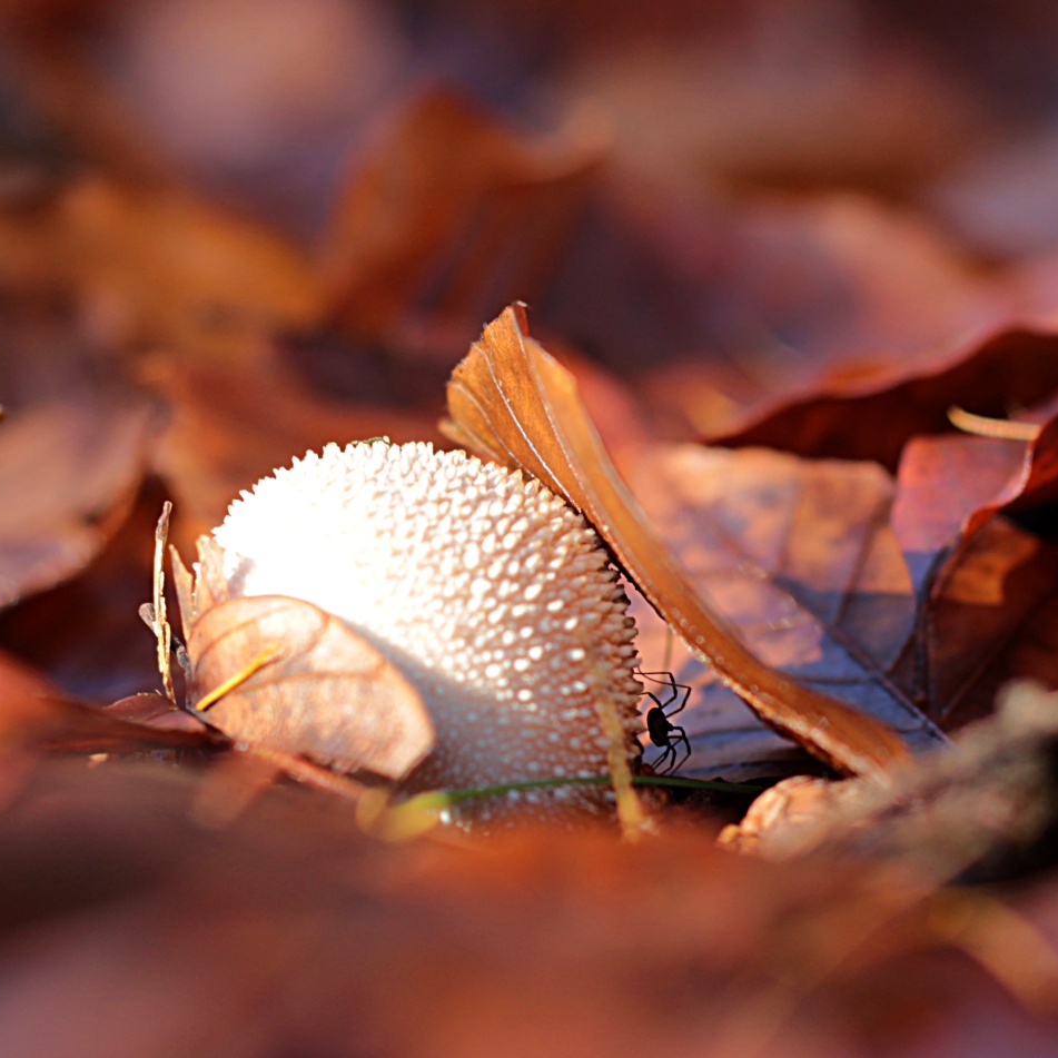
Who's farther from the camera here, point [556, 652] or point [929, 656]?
point [929, 656]
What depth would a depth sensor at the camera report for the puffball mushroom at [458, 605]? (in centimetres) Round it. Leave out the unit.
16
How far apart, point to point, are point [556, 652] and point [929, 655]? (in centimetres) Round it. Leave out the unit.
4
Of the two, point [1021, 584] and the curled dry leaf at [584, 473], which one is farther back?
point [1021, 584]
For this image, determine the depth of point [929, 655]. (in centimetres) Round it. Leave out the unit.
19
